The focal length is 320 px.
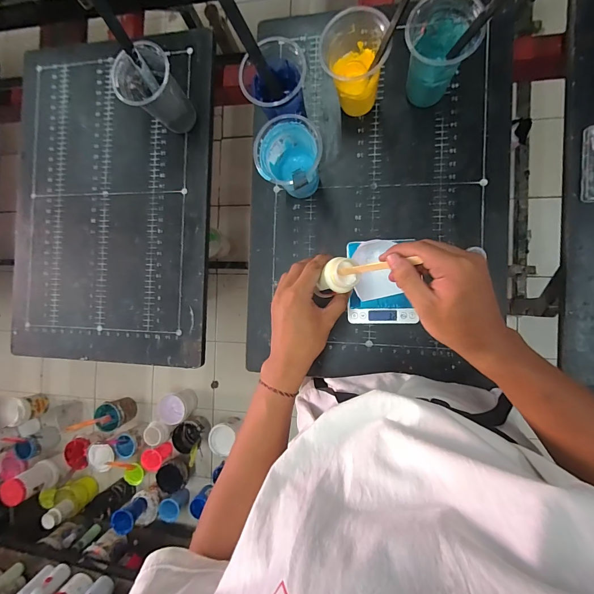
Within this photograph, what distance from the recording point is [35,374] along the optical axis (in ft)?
5.053

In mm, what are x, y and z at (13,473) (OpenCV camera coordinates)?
(-1250, 778, 1422)

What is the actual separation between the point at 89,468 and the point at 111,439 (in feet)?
0.812

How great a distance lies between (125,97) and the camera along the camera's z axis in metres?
0.466

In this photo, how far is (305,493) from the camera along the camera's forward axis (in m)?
0.280

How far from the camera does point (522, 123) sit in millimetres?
1017

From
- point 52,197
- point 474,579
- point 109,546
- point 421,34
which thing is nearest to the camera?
point 474,579

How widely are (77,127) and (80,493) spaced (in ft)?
5.005

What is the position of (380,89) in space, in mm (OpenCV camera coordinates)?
(130, -324, 503)

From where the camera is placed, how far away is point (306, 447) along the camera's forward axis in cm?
33.7

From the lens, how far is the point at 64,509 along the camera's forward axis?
1.338 m

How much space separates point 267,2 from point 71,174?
117.4 centimetres

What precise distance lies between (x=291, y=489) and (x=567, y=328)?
0.442m

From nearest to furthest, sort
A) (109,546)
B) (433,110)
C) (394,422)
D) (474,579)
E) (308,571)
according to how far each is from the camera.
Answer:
(474,579), (308,571), (394,422), (433,110), (109,546)

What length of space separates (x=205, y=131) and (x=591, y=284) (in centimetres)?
64.1

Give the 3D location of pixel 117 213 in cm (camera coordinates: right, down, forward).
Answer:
(-32.6, -15.1, 58.7)

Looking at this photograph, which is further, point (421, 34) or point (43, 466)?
point (43, 466)

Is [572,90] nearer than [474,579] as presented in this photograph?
No

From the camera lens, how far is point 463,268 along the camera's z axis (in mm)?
275

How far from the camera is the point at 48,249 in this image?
23.77 inches

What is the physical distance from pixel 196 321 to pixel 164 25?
1392 millimetres

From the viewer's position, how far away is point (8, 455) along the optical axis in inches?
56.03

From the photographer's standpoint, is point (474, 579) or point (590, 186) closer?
point (474, 579)
